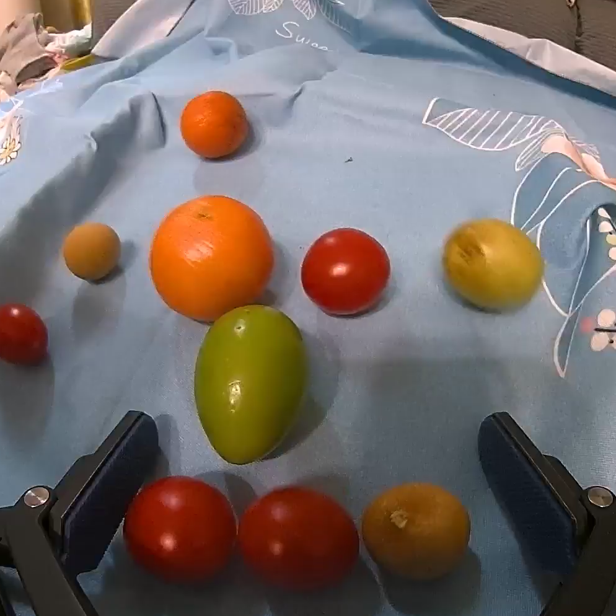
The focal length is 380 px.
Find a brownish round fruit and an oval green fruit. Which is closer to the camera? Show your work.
Brownish round fruit: pixel (416, 532), depth ≈ 7.4 cm
Oval green fruit: pixel (250, 384), depth ≈ 9.5 cm
Comparison: 7.4 < 9.5
Closer to the camera: brownish round fruit
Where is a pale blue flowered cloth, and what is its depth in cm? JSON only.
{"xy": [385, 178], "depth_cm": 20.7}
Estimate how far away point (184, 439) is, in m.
0.111
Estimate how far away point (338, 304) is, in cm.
13.3
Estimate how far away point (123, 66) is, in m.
0.327
